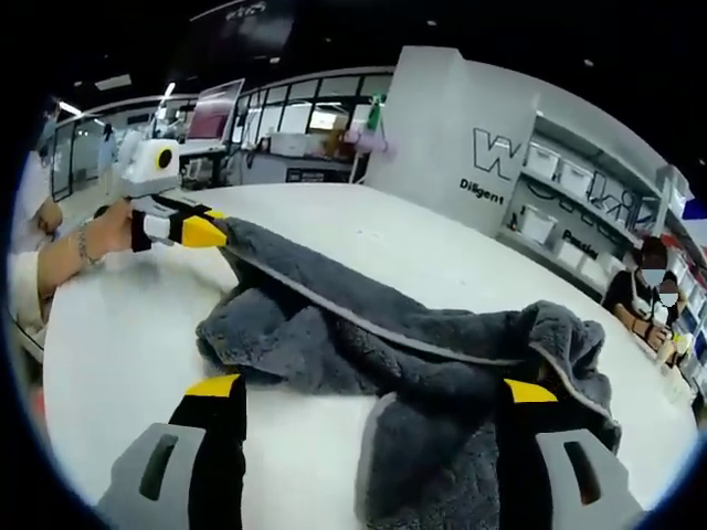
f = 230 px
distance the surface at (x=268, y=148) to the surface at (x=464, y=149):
2.16 metres
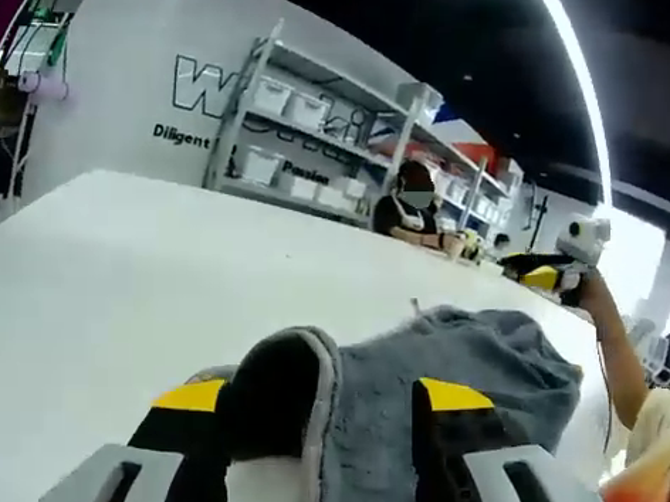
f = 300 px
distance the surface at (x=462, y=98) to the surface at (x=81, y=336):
4.38 metres
